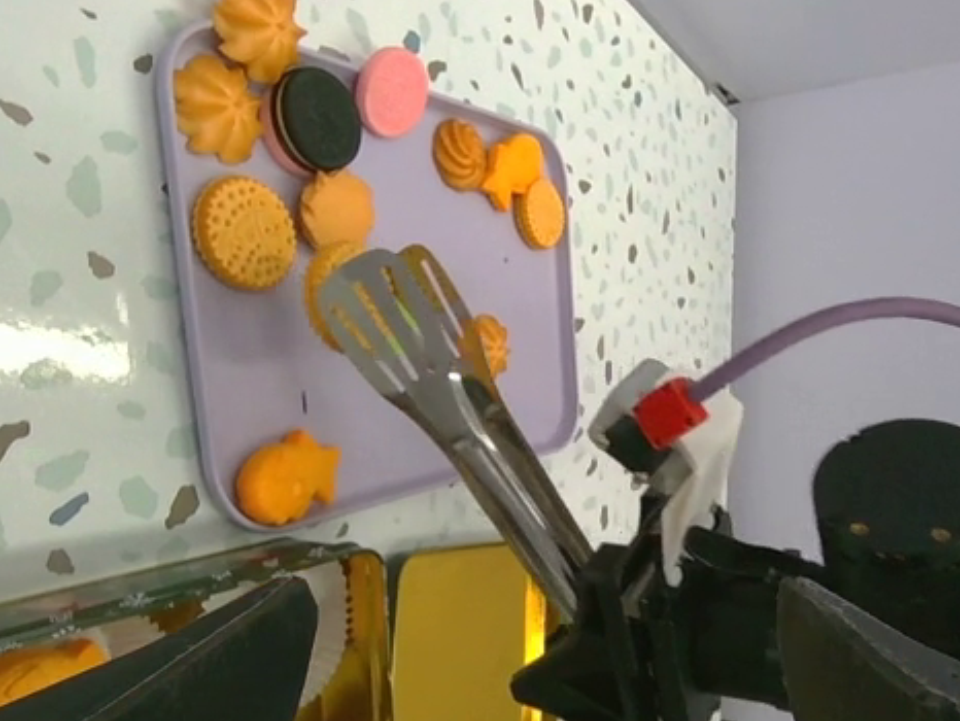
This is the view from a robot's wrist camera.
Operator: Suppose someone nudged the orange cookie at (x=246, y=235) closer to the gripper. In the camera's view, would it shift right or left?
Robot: right
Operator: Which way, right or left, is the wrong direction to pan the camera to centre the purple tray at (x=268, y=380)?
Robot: right
